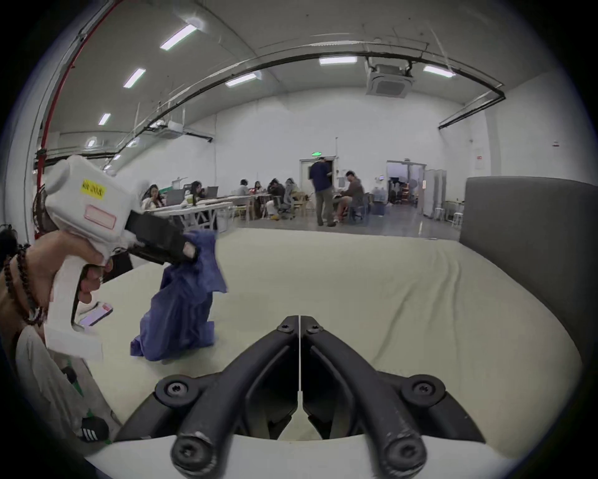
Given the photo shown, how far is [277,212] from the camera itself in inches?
194.09

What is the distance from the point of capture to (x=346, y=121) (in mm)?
5885

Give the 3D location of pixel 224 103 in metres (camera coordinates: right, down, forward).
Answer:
(-3.461, -6.324, 6.130)

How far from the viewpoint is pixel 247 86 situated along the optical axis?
515.7cm

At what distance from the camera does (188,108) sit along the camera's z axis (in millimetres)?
5749

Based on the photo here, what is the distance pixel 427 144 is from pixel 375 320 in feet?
26.176

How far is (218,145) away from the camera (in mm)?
7435

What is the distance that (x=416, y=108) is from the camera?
191.04 inches

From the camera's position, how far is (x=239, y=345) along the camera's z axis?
1.128 feet

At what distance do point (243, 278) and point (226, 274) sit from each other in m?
0.090

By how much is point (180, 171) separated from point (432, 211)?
12556mm

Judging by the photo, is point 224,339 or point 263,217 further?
point 263,217

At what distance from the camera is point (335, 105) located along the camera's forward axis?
18.886 feet

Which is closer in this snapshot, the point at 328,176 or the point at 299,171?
the point at 328,176

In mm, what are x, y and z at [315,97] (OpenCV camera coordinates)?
(675, -5915, 5814)

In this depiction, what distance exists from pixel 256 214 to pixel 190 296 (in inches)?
211.60

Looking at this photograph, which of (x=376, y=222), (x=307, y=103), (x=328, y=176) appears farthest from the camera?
(x=307, y=103)

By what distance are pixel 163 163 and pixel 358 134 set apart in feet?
37.112

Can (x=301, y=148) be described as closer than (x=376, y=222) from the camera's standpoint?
No

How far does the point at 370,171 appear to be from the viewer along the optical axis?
6243 mm

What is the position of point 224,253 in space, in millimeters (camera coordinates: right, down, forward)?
(-428, 76, 953)

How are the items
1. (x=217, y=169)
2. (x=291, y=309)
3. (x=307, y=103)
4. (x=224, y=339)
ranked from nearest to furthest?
(x=224, y=339) → (x=291, y=309) → (x=307, y=103) → (x=217, y=169)

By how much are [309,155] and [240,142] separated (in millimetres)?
3320
